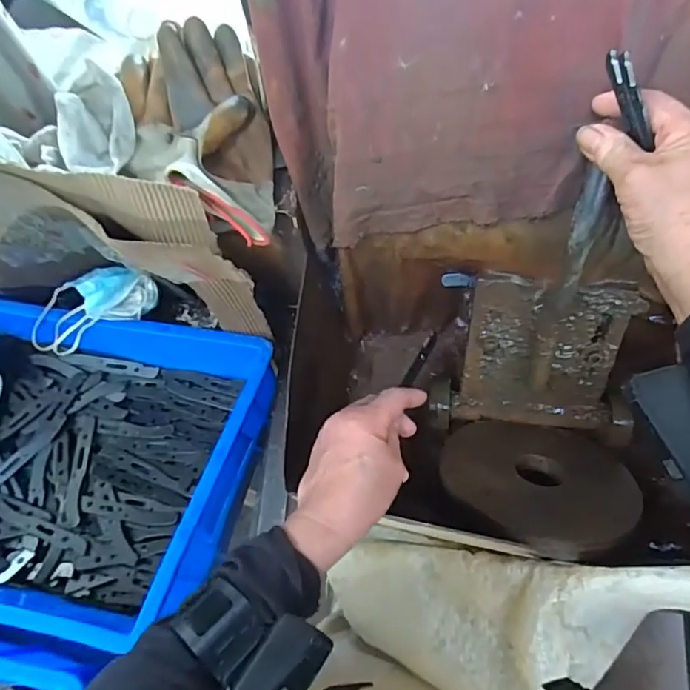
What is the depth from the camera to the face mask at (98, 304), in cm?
55.7
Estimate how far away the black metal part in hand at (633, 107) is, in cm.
31.7
